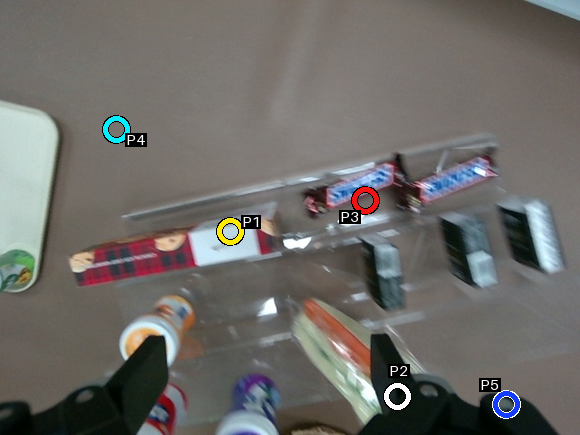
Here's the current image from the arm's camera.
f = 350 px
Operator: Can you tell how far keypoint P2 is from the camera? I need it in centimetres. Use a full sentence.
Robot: The range from the camera to keypoint P2 is 10.2 centimeters.
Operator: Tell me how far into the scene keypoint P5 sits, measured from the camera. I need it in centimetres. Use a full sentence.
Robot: Keypoint P5 has a depth from the camera of 8.8 centimeters.
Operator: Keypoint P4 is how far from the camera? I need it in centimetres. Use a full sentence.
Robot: Along the camera's viewing axis, keypoint P4 is 49.3 centimeters out.
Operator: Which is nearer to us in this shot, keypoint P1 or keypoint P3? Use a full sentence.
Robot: Of keypoint P1 and keypoint P3, nearest the camera position is keypoint P1.
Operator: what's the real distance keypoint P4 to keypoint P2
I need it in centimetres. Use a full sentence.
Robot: The estimated distance from keypoint P2 to keypoint P4 is 51.5 centimeters.
